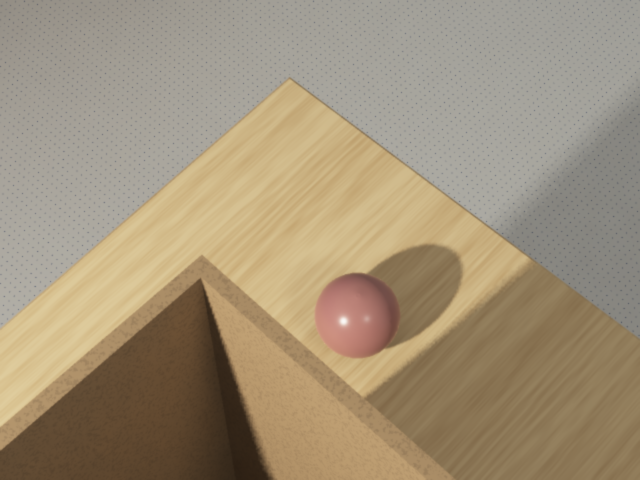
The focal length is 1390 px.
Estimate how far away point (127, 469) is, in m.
0.481
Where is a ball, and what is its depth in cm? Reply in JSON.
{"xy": [357, 315], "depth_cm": 62.3}
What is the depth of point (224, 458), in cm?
55.1
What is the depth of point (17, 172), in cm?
168.3
